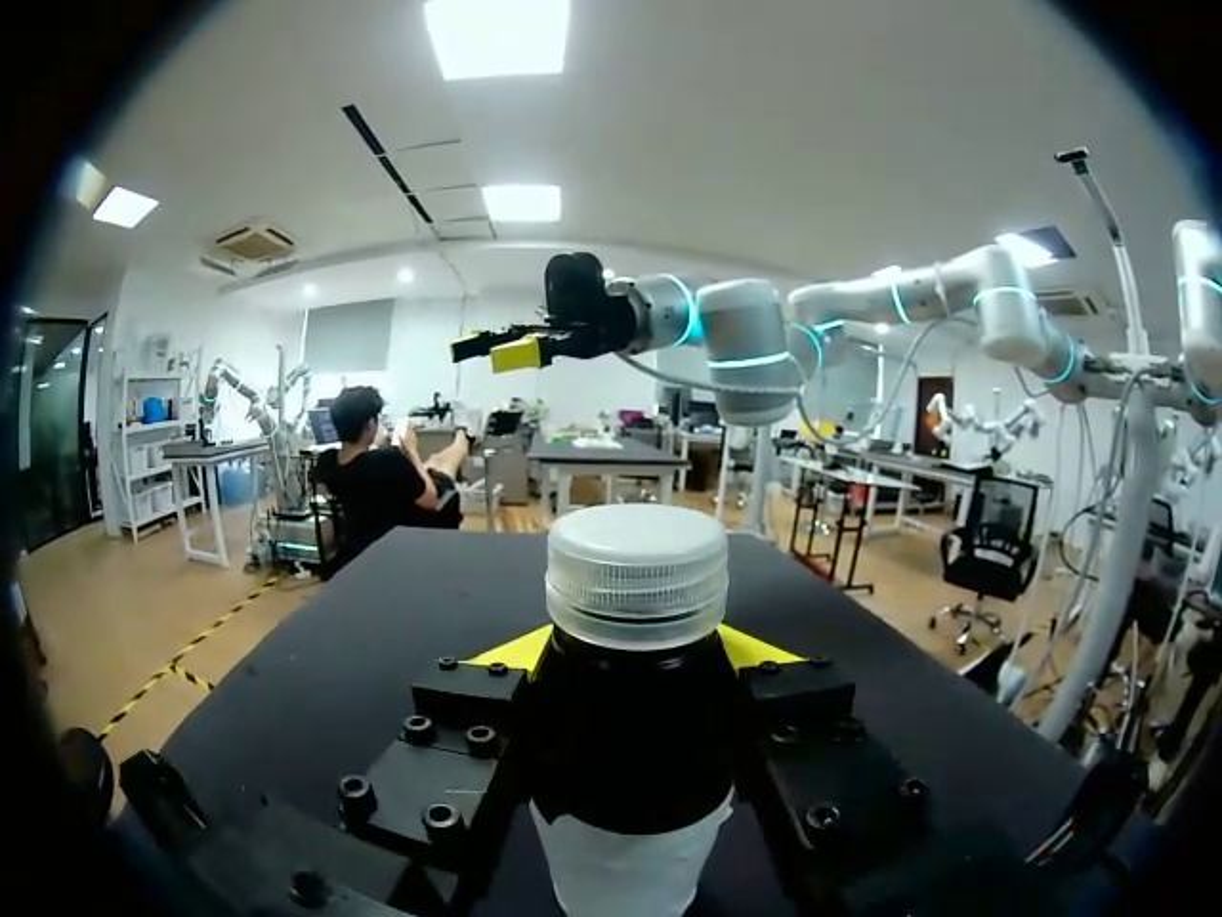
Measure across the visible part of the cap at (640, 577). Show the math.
True size ≈ 4.1 cm
Opposite edges: (547, 573), (728, 582)
Size in the image = √((728 − 547)² + (582 − 573)²) = 181 px
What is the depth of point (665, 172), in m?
1.949
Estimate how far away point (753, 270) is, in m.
3.231
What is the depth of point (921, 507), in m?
4.156
